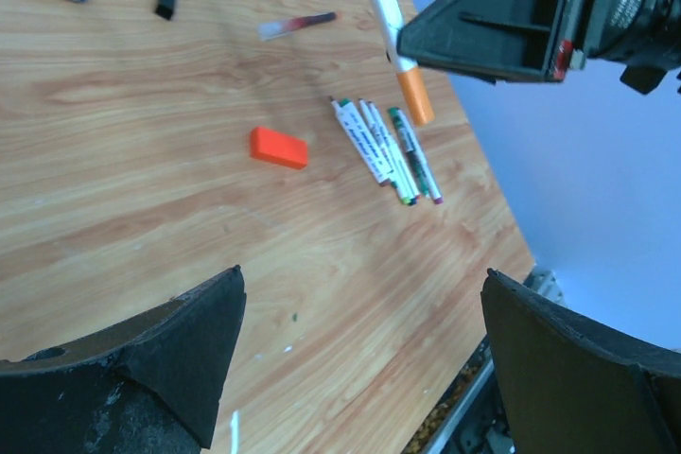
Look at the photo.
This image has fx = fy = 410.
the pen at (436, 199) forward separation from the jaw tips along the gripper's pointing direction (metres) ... 0.275
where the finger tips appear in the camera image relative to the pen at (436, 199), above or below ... below
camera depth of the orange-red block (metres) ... 0.351
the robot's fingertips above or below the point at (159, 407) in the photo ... above
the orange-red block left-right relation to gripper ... left
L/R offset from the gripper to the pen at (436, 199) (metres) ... 0.087 right
